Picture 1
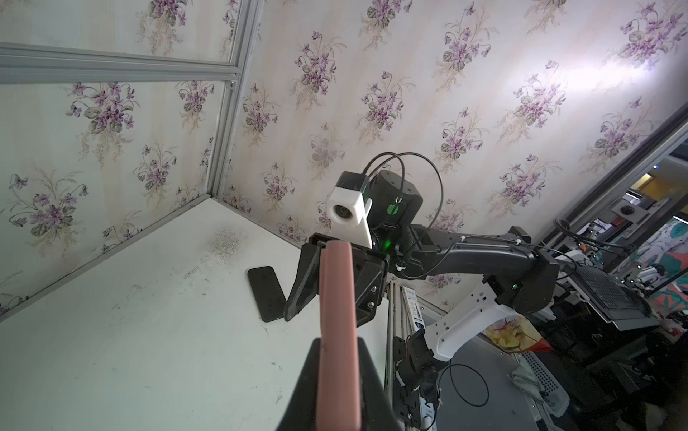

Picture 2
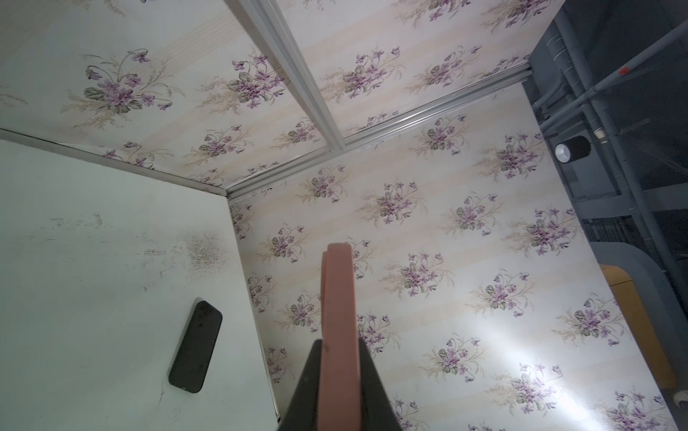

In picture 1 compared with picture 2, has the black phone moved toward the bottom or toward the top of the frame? toward the top
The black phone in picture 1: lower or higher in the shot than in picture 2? higher
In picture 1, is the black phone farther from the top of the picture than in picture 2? no
